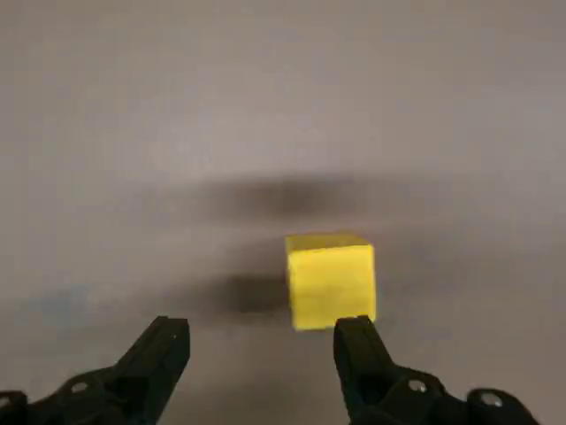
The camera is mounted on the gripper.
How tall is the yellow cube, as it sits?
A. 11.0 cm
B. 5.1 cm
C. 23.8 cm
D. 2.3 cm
B. 5.1 cm
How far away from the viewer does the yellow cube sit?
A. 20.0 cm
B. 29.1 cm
A. 20.0 cm
